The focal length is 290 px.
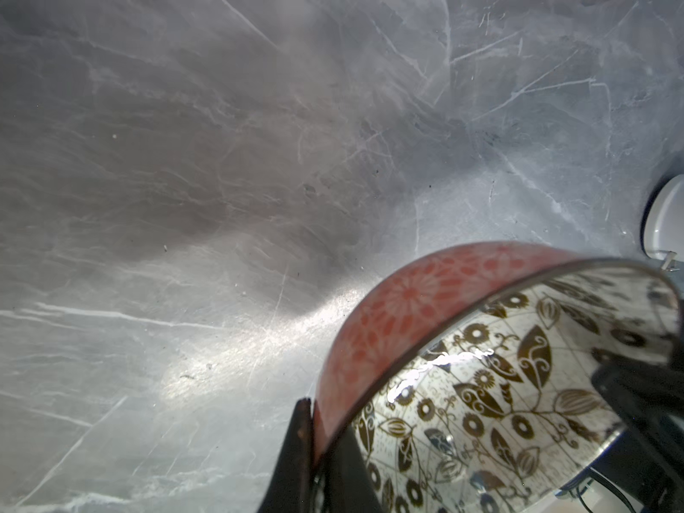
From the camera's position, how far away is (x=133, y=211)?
0.435 feet

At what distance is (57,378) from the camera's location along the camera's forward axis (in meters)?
0.132

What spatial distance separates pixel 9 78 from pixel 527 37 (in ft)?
0.989

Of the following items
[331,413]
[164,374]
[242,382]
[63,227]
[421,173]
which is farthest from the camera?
[421,173]

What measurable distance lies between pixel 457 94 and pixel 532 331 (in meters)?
0.153

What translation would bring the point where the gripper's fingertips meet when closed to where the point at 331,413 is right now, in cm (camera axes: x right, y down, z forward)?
(0.4, -1.2, -2.3)

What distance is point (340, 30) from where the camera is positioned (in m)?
0.158

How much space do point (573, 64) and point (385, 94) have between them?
178mm

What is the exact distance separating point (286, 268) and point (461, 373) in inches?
4.16

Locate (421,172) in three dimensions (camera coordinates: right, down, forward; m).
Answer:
(0.053, -0.054, 0.200)

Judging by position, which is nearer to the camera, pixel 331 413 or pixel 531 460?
pixel 331 413

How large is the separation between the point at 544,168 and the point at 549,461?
211 mm

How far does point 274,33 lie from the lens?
144 mm

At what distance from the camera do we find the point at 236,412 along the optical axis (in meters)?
0.176

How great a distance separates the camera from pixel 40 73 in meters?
0.109

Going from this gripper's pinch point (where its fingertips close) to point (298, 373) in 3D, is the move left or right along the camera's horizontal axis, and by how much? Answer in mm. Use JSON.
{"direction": "left", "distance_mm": 23}

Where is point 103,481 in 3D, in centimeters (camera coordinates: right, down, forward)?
(-13.2, 11.6, 15.1)

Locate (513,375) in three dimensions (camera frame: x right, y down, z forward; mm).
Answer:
(74, 48, 131)

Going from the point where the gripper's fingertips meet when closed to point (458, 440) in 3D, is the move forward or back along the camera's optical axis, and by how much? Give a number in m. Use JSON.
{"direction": "forward", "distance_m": 0.043}

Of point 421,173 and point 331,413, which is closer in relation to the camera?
point 331,413

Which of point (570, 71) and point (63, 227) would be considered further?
point (570, 71)

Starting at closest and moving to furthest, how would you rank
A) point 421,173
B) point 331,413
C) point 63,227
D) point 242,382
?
point 331,413 < point 63,227 < point 242,382 < point 421,173

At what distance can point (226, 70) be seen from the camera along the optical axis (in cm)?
13.8

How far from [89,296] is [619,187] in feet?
1.440

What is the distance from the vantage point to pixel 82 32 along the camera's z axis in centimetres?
11.3

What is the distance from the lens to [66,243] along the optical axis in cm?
12.4

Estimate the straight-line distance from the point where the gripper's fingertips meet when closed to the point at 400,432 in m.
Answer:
0.061
